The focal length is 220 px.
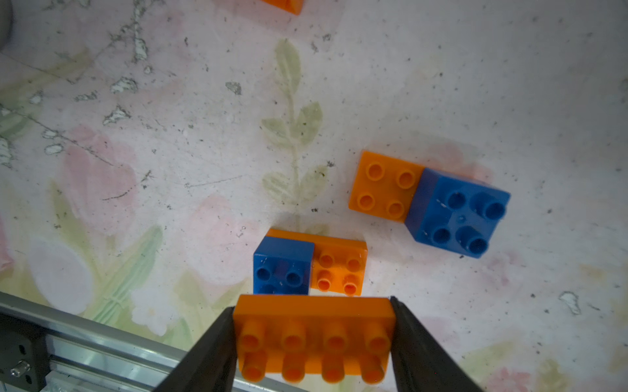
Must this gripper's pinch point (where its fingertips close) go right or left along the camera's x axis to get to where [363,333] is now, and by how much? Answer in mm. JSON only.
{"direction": "right", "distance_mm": 20}

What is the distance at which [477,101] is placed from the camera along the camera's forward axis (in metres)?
0.112

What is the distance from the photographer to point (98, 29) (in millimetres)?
125

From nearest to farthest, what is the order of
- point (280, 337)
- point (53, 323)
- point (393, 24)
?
point (280, 337) → point (393, 24) → point (53, 323)

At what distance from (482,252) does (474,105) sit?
0.069 meters

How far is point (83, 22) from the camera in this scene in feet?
0.411

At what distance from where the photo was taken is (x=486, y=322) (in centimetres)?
14.5

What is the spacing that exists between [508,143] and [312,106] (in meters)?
0.105

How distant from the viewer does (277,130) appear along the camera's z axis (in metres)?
0.128

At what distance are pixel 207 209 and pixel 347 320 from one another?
4.35 inches

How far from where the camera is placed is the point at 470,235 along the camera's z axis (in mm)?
98

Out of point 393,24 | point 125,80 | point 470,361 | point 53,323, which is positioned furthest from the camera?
point 53,323

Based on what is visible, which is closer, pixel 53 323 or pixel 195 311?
pixel 195 311

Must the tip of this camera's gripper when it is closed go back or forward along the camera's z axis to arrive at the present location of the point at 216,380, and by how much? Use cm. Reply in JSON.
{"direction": "back", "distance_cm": 2.0}

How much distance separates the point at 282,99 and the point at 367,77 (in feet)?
0.153

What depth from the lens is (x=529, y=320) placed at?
14.1 cm

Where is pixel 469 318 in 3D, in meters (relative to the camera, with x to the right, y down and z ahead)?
(0.105, 0.078, 0.145)

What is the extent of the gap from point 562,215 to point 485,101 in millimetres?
76

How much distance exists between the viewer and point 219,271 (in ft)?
0.525

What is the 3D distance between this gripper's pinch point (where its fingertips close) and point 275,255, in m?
0.036

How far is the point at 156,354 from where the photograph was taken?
191mm

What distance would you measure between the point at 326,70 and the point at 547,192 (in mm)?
135

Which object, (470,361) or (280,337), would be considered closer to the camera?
(280,337)

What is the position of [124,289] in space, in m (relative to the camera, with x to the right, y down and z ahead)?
(-0.149, 0.073, 0.176)

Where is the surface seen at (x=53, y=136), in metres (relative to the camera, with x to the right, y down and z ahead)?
(-0.173, -0.035, 0.147)

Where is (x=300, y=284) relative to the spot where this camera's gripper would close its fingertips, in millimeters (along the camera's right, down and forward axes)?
(-6, -4, 24)

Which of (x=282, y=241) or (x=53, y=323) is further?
(x=53, y=323)
